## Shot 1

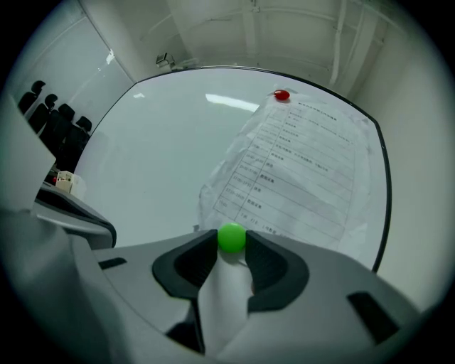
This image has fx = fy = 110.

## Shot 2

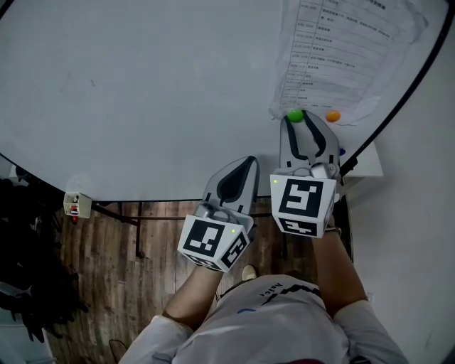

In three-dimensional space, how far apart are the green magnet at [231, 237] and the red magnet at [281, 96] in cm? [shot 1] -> 23.7
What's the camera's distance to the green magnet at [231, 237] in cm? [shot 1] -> 10.6
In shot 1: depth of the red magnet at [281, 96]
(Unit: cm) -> 15.5
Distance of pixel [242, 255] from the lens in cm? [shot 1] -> 9.8
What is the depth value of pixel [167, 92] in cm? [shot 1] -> 23.3
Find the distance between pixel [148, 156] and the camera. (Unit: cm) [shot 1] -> 16.0
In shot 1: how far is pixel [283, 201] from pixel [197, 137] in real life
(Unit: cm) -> 14.6
